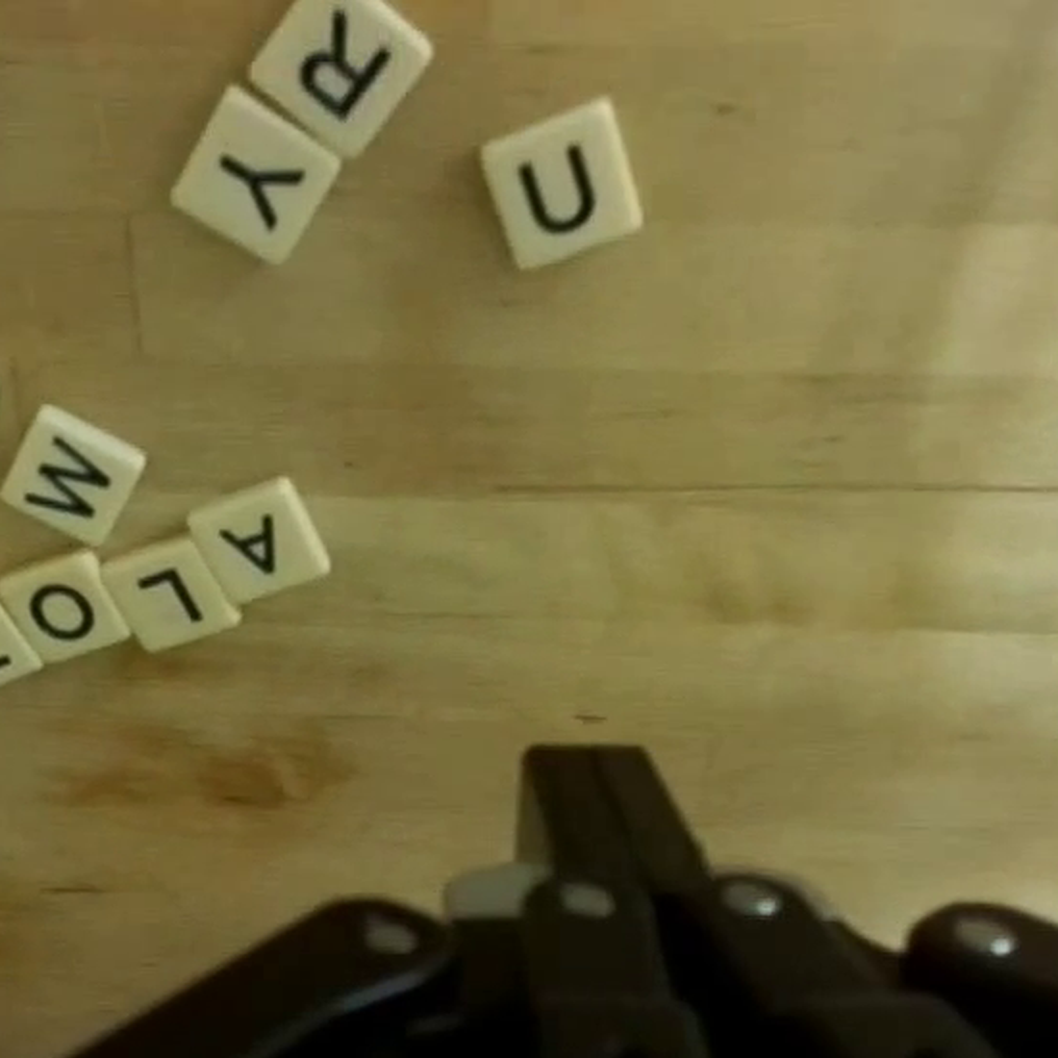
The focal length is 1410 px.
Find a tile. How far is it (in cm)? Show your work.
Position in the image: (258, 176)
Opposite edges: (198, 143), (314, 212)
Size in pixels = sqrt((314 - 198)^2 + (212 - 143)^2) = 135 px
Physical size: about 1.9 cm
Distance = focal length * physical size / size in pixels = 1410 * 1.9 / 135 = 19.8 cm
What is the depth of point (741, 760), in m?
0.266
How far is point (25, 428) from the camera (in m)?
0.233
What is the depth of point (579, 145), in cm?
19.6
